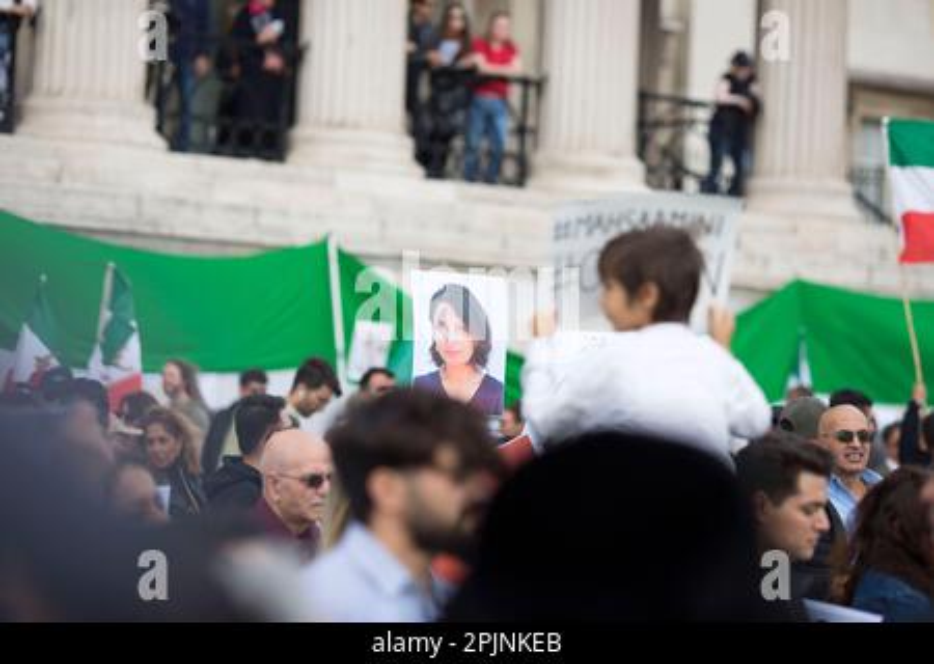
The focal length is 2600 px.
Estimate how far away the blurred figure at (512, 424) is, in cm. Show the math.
Edge pixels: (518, 401), (503, 441)
True size ≈ 21.0 cm
Apparent size = √((518 - 503)² + (441 - 401)²) = 43 px
Depth = focal length × true size / apparent size = 2600 × 21.0 / 43 = 1269.8 cm
